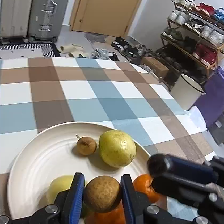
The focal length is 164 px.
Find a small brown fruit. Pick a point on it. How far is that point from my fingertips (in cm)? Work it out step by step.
Where the fingertips would meet: pixel (102, 178), depth ≈ 13.1 cm
Small brown fruit: pixel (86, 146), depth ≈ 21.5 cm
Forward = object depth - fingertip depth = 21.5 - 13.1 = 8.4 cm
Right of the fingertips ≈ -2.1 cm
Down from the fingertips ≈ -2.1 cm
Straight-line distance = √(forward² + right² + down²) = √(8.4² + (-2.1)² + (-2.1)²) = 8.9 cm
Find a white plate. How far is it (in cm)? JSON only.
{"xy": [22, 171], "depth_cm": 17.0}
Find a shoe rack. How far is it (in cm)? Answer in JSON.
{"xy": [199, 39], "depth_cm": 115.9}
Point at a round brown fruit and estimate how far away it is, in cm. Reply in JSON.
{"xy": [101, 194], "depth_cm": 10.6}
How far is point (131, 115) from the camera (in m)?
0.329
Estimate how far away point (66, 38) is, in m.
1.652
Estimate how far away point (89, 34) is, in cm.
197.6
